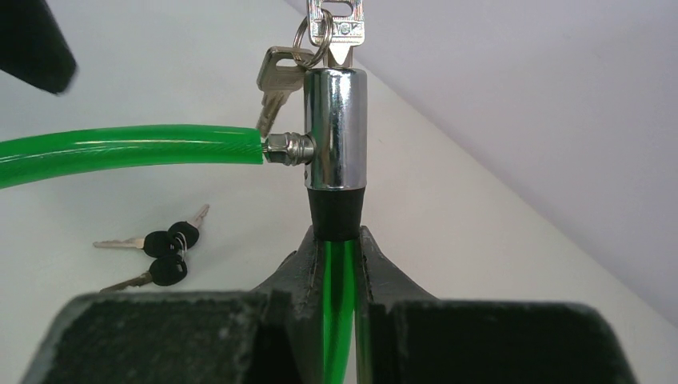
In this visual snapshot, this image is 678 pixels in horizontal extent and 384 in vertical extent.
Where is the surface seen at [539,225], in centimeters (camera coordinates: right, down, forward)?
(32.6, 5.4, 56.4)

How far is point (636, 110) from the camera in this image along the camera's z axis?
481mm

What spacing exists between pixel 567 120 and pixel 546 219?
16.9 cm

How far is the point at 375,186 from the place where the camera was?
0.430 m

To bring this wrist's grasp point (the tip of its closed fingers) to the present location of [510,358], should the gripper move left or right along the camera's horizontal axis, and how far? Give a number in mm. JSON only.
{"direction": "right", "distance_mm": 16}

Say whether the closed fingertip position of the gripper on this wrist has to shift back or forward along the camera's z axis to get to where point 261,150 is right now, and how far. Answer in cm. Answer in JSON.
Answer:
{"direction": "back", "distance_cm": 3.7}

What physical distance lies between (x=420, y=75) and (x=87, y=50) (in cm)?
50.3

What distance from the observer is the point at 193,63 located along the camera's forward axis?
1.430 ft

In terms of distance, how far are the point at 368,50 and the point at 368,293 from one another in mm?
671

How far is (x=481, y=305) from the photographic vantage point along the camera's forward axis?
34 millimetres

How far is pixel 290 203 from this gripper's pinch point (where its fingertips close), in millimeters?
206

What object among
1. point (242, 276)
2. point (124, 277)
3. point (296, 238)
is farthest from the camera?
point (296, 238)

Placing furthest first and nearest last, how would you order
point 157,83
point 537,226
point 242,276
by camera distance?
point 537,226 → point 157,83 → point 242,276

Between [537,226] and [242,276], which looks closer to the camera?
[242,276]

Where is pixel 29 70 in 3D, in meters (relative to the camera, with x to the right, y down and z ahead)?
(-0.105, -0.041, 0.114)

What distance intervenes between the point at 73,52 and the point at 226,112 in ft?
0.533

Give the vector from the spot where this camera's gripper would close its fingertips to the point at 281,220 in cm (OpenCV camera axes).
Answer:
(-5.7, 0.9, 17.9)

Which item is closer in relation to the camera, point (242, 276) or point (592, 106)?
point (242, 276)

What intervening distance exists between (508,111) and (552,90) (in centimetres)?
7.0

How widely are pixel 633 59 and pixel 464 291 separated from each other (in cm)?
40.2

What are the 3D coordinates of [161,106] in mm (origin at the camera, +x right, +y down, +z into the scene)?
(-190, -90, 360)

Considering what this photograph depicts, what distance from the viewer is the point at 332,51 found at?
11.0 centimetres

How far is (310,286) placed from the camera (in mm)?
84

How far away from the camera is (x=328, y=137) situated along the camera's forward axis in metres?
0.111

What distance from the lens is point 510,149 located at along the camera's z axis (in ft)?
1.946

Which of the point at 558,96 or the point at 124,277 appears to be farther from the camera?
the point at 558,96

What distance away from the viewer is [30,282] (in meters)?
0.208
